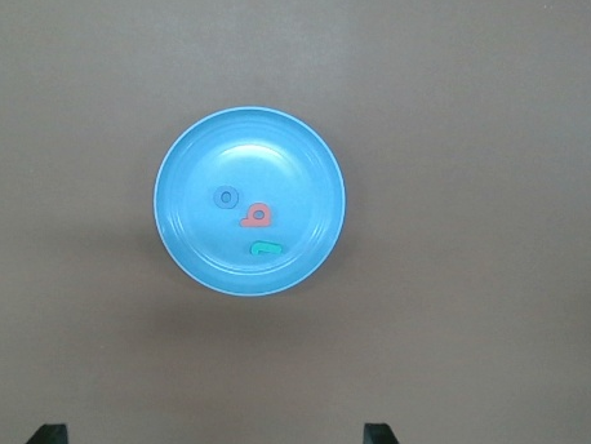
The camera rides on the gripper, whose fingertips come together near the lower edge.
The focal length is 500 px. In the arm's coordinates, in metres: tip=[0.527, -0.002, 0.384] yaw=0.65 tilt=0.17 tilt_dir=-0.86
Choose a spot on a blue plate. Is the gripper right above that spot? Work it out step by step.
Blue plate: at (249, 195)
Where the gripper would land: (234, 212)
Offset right in the image ≈ 0.016 m
Offset up in the image ≈ 0.018 m
Image right, in the arm's axes = (cos(yaw), sin(yaw)) = (cos(0.65), sin(0.65)) = (0.796, 0.605)
Image up, in the arm's axes = (-sin(yaw), cos(yaw)) = (-0.605, 0.796)
Move = offset right × image right + offset up × image up = 0.016 × (0.796, 0.605) + 0.018 × (-0.605, 0.796) = (0.002, 0.024) m
Goal = tip + move = (0.527, -0.002) + (0.002, 0.024) = (0.529, 0.022) m
Length of the move = √(0.002² + 0.024²) = 0.024 m
Lined up (within 0.02 m)? 0.024 ≥ 0.02, so no
